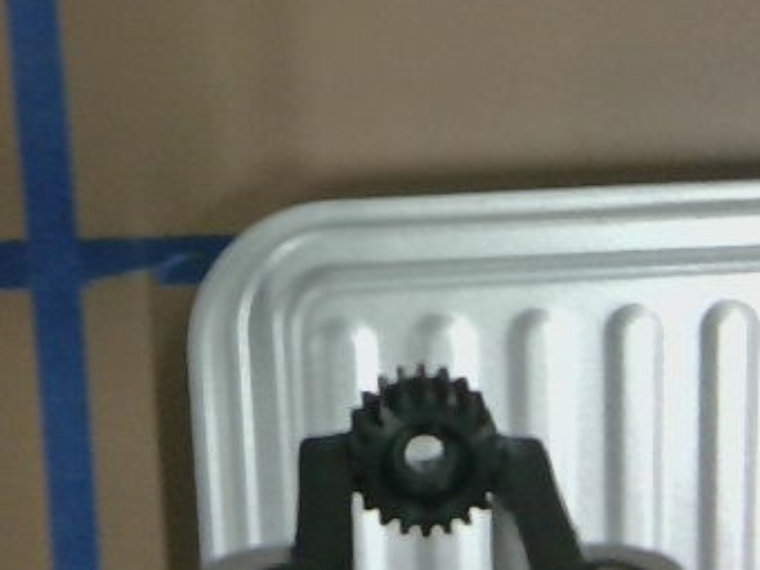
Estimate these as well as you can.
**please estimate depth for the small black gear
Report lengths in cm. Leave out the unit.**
14.8

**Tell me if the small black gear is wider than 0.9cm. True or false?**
True

